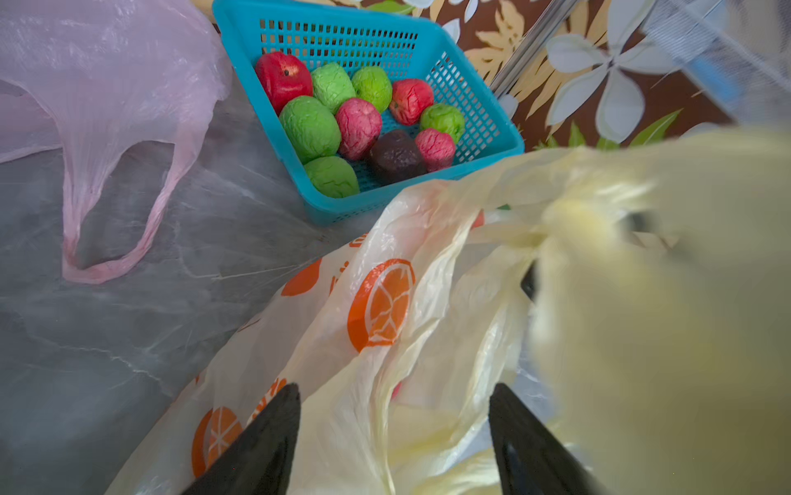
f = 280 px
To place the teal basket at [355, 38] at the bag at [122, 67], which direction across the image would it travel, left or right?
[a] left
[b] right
a
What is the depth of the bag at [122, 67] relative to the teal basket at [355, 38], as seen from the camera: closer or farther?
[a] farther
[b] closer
b
